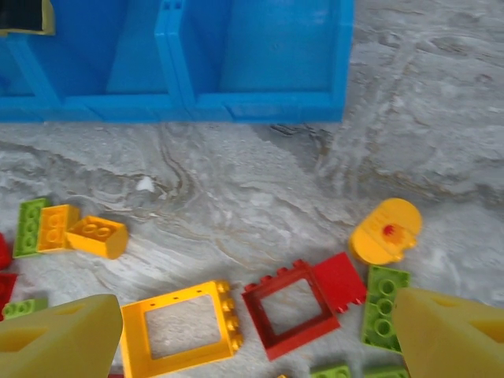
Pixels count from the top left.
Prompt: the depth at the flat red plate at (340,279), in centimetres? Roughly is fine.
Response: Roughly 25 centimetres

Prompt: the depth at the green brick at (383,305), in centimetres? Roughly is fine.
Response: Roughly 25 centimetres

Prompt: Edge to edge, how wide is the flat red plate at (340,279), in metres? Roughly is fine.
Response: Roughly 0.03 metres

